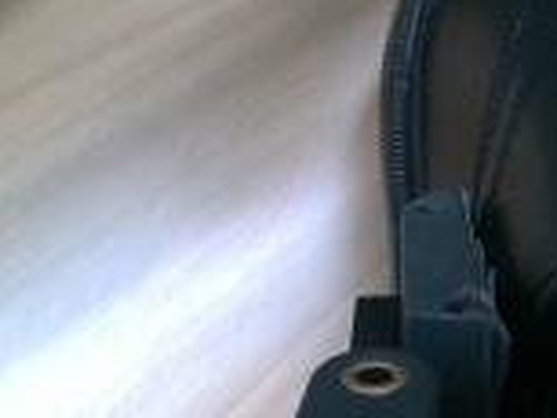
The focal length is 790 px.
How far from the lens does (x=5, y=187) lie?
216 millimetres

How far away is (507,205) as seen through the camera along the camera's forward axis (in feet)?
0.33

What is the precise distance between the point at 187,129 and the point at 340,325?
67 mm

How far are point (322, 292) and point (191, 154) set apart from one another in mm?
51

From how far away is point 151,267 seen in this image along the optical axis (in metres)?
0.21

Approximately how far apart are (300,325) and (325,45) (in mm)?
80

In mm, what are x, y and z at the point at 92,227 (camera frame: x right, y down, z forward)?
(-46, 5, 212)

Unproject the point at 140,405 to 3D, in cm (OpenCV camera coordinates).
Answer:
(-3.3, 4.8, 19.9)

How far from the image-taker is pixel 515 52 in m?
0.12

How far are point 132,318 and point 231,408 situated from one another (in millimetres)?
34

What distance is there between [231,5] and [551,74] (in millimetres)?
139

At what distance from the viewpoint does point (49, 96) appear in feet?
0.73

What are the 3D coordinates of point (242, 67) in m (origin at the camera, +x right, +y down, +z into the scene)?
(-0.009, -0.039, 0.226)

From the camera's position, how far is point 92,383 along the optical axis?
7.91 inches

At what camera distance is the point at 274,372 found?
0.20m

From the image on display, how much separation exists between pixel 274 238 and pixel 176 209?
26mm

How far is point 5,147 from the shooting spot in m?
0.22

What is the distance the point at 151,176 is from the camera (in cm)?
21.6
